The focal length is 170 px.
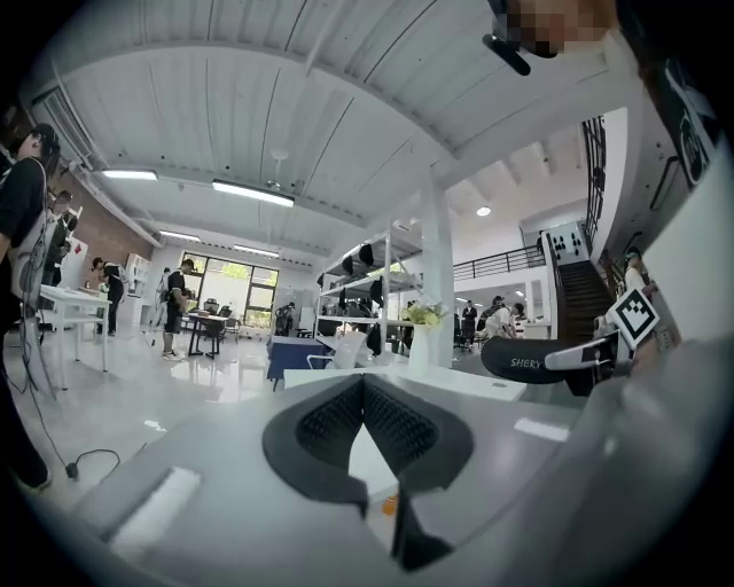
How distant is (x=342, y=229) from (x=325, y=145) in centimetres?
212.4

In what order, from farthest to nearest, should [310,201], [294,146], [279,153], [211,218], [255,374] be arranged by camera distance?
[211,218] → [310,201] → [255,374] → [294,146] → [279,153]

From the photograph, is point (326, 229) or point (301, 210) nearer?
point (301, 210)

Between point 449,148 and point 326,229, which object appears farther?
point 326,229

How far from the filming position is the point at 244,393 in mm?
1716

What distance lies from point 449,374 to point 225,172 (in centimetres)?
359.4

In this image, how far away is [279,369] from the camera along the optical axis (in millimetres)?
1754

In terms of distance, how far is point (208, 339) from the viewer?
3.610m

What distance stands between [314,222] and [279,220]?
80.8 centimetres

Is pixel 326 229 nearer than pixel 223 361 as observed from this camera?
No

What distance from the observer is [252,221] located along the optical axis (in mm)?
3427

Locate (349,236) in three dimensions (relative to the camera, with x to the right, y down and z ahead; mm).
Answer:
(-353, -1277, 3901)

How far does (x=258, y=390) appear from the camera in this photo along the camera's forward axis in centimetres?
189.9

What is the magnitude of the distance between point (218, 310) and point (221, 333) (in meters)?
0.729

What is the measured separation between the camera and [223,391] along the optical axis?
5.211ft

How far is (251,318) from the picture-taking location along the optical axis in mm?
4597

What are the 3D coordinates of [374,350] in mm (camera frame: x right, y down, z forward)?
(85, 501, 1425)

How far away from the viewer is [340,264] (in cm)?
267.3

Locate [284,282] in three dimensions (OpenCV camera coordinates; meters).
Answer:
(-2.440, -0.275, 5.039)

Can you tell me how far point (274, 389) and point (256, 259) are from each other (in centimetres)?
429.1

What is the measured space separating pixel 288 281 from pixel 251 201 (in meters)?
2.771

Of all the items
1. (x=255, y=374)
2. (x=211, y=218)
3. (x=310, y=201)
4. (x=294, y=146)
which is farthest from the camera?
(x=211, y=218)

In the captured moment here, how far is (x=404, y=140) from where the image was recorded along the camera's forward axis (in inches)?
62.35
